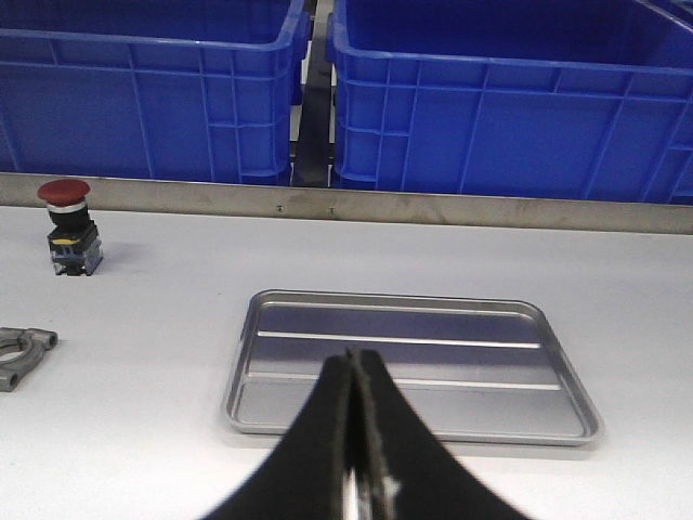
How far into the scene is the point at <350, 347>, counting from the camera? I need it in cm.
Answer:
38.6 cm from the camera.
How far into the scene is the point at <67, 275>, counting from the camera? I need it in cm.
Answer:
45.6 cm from the camera.
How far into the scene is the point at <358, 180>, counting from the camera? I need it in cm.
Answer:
54.8 cm from the camera.
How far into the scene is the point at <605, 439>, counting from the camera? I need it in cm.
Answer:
33.0 cm from the camera.
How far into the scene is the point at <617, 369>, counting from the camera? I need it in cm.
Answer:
38.5 cm from the camera.
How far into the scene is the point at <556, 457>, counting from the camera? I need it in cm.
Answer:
31.7 cm from the camera.
